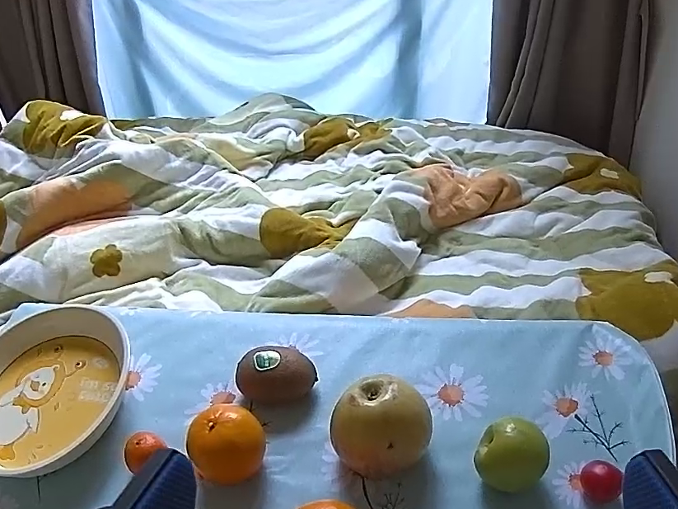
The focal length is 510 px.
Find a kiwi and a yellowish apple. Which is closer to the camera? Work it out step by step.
Kiwi: at (277, 375), depth ≈ 38.7 cm
Yellowish apple: at (380, 425), depth ≈ 32.7 cm
Compare the depths: 32.7 < 38.7
Closer to the camera: yellowish apple
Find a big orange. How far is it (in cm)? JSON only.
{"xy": [227, 441], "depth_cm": 32.2}
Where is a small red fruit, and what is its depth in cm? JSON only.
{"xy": [599, 483], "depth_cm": 33.4}
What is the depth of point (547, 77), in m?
1.316
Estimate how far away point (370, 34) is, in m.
1.399
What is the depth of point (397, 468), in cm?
34.0
